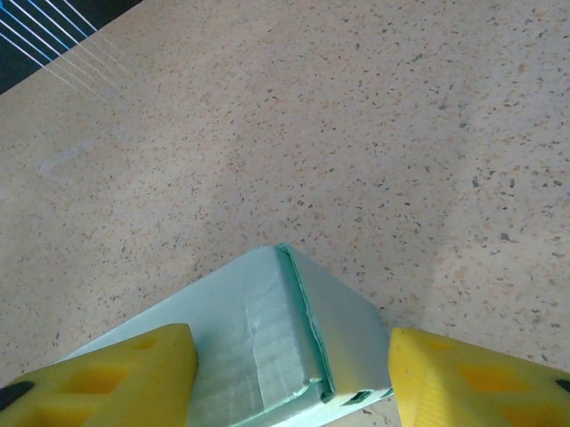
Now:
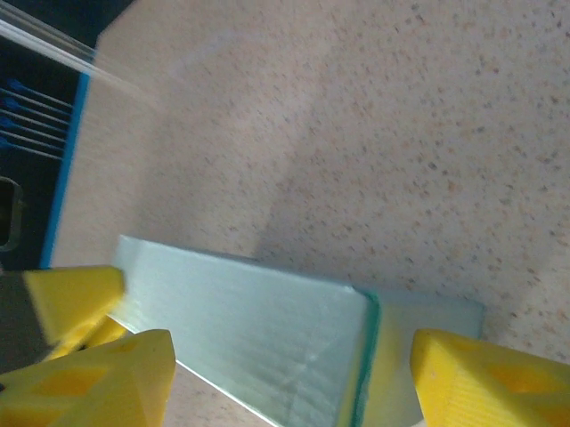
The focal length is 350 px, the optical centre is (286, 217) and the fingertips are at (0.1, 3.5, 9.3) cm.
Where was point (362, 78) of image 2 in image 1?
[234, 144]
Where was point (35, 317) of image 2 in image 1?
out of view
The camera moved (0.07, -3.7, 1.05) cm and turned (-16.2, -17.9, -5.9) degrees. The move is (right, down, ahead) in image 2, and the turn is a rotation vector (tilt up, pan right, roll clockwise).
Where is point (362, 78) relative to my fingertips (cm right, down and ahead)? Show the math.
Match in image 1: (234, 144)
Lens distortion: small
Without the rotation = (234, 144) rotated by (16.2, 17.9, 5.9) degrees = (360, 30)
Shift in y = 30 - 78 = -48 px
Pixels from centre = 30 - 217 = -187 px
Depth = (focal length * move down - pixels from centre * move ahead) / shift = (350 * (-3.7) - (-187) * 1.05) / (-48) = (-1295 - (-196.35)) / (-48) = -1098.65 / (-48) = 22.9 cm
Right of the camera = (x - centre x) * depth / focal length = (362 - 286) * 22.9 / 350 = 5.0 cm
Down from the camera = (y - centre y) * depth / focal length = (78 - 217) * 22.9 / 350 = -9.1 cm
From the fingertips = (right, down, depth) - fingertips = (5.0, -9.1, 22.9) - (0.1, 3.5, 9.3) = (4.9, -12.6, 13.6) cm
Between the fingers? no
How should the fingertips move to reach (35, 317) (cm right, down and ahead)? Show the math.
Match in image 1: out of view, so can't triangulate
Depth by eye: about 14.7 cm
Right of the camera: about -10.7 cm
Down from the camera: about 4.3 cm
From the fingertips = (right, down, depth) - fingertips = (-10.7, 4.3, 14.7) - (0.1, 3.5, 9.3) = (-10.8, 0.8, 5.4) cm
Between the fingers? no
